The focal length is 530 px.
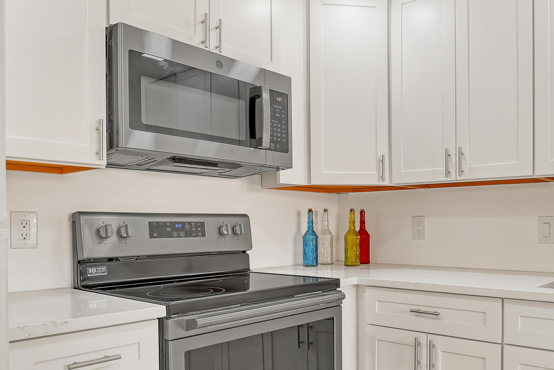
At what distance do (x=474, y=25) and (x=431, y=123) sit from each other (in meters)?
0.45

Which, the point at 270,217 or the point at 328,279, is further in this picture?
the point at 270,217

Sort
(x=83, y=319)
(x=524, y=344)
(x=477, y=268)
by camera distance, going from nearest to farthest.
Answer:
(x=83, y=319), (x=524, y=344), (x=477, y=268)

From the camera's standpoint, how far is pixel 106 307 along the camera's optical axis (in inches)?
61.4

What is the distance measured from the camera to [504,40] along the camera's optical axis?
82.7 inches

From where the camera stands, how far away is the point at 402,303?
6.76ft

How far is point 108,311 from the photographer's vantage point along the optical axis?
59.0 inches

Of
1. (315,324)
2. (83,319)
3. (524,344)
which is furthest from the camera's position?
(315,324)

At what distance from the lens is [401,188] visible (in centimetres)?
267

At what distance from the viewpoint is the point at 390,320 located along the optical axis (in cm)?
210

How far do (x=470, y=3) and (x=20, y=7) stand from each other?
1.66 meters

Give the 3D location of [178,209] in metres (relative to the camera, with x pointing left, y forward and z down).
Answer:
(0.40, 2.35, 0.11)

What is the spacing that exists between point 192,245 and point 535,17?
5.45 feet

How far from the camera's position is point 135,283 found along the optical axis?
2.07m

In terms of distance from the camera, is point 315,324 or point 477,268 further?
point 477,268

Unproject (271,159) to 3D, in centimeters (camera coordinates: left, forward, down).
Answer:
(1, 226, -10)

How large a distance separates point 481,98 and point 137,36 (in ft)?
4.42

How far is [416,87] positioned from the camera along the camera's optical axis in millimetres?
2402

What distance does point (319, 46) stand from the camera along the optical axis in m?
2.55

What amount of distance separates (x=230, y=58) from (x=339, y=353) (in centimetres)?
124

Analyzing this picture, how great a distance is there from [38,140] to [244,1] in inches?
40.5

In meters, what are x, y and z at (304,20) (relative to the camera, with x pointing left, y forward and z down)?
(-0.14, 2.59, -0.78)
